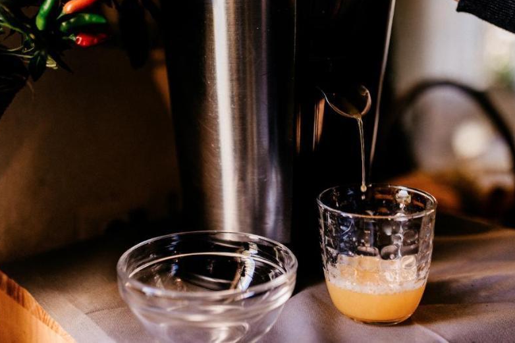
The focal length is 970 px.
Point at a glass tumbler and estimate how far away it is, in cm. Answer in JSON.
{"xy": [375, 250], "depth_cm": 70.3}
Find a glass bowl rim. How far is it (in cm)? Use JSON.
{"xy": [208, 293], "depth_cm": 64.1}
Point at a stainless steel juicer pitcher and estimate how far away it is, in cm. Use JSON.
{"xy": [270, 88], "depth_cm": 72.4}
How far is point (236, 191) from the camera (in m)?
0.748
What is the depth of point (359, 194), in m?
0.757
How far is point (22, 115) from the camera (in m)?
0.833
